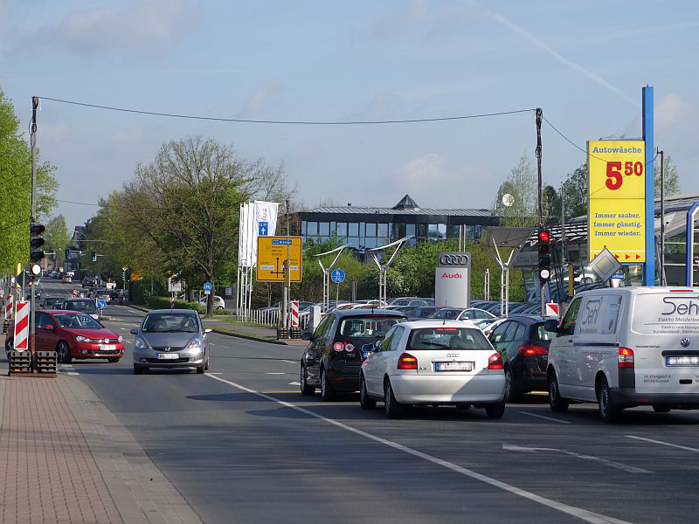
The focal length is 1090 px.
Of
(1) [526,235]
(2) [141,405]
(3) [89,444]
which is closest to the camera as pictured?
(3) [89,444]

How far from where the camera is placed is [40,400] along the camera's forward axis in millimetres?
18828

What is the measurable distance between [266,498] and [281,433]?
16.7 feet

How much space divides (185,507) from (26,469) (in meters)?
2.39

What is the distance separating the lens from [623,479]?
10375 millimetres

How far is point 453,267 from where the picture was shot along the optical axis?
5281cm

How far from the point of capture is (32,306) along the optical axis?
2494 centimetres

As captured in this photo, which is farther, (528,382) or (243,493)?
(528,382)

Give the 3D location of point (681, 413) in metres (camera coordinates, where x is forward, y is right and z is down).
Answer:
(18.22, 5.55, 2.53)

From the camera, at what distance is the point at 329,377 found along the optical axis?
19.2 meters

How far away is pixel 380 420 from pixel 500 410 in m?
1.82

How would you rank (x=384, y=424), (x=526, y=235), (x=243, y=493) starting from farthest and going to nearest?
(x=526, y=235) > (x=384, y=424) > (x=243, y=493)

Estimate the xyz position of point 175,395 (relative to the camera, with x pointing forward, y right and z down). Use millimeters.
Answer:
(21188, -3385, 2588)

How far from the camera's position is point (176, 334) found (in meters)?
27.2

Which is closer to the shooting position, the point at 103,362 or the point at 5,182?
the point at 103,362

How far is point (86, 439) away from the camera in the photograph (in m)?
13.3

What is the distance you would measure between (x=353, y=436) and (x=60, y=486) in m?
5.32

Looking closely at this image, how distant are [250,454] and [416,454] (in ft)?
6.17

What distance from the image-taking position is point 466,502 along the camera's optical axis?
30.0 ft

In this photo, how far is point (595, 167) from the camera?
38406 mm

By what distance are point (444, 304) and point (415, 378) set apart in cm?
3754

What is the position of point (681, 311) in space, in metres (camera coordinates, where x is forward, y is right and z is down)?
(15.73, 4.78, 0.71)

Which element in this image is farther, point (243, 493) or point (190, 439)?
point (190, 439)
